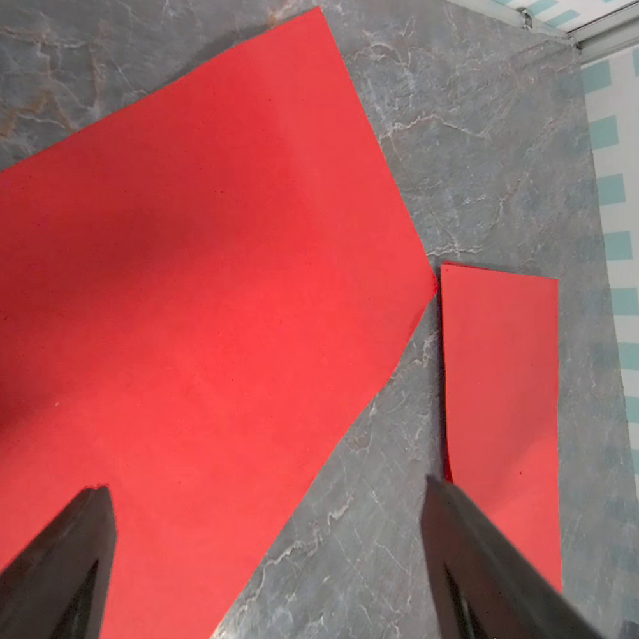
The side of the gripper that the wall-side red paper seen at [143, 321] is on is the left.
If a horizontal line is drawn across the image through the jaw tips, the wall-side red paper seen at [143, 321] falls above it.
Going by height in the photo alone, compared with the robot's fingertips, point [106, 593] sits lower.
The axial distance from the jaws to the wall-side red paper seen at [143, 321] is 5.2cm.
